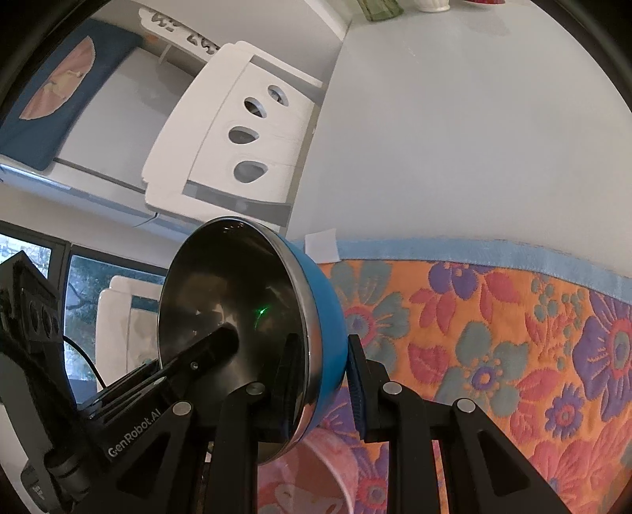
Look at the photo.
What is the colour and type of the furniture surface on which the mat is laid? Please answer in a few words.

A white tabletop

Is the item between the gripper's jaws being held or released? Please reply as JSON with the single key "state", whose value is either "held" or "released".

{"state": "held"}

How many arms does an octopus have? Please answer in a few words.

Eight arms

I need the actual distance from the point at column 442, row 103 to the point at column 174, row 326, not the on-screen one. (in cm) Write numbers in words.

thirty-three centimetres

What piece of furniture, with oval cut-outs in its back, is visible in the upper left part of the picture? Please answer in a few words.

A white chair

